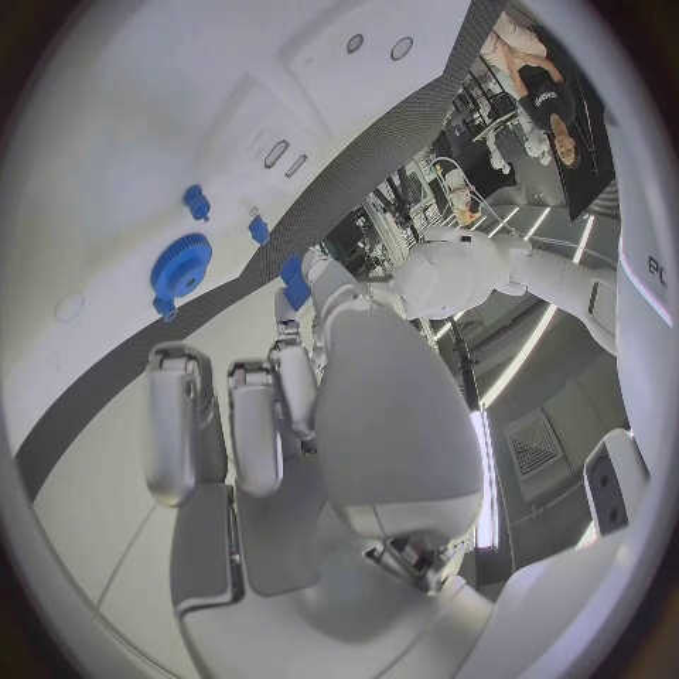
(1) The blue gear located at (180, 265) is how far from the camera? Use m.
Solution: 0.127
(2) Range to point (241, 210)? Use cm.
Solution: 15.9
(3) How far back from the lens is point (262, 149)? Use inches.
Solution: 4.2
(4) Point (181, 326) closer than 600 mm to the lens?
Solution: Yes.
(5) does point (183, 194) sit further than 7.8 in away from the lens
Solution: No.
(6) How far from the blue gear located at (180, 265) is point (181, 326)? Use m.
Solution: 0.180
